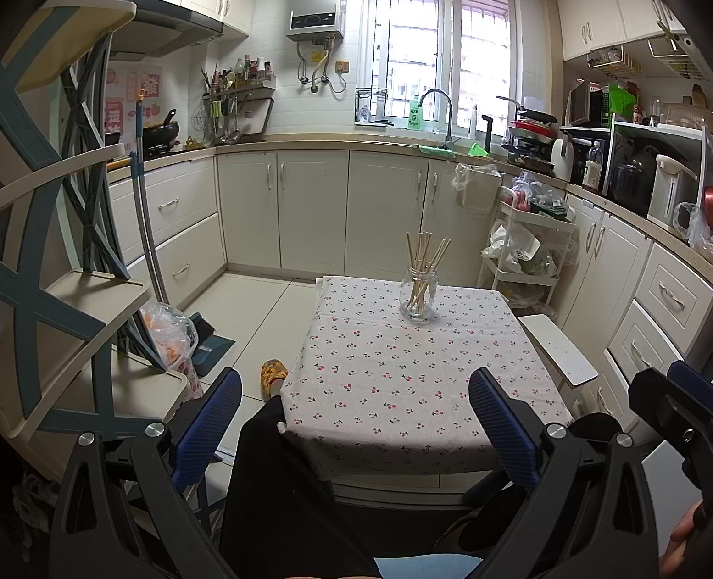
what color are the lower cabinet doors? White or off-white
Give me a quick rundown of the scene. It's a kitchen with cabinets and a counter running around the walls, and a sink under a barred window. A cloth-covered table in front has a glass jar of thin sticks on it. Shelves, a rolling cart and various cookware sit around the sides, with gripper parts in the foreground.
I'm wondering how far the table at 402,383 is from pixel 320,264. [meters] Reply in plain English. About 1.19 meters apart.
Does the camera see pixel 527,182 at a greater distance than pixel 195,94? Nope.
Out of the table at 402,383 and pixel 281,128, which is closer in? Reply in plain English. I'd say the table at 402,383.
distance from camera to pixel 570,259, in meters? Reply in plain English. The depth is 1.10 meters.
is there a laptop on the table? No, there's no laptop on it.
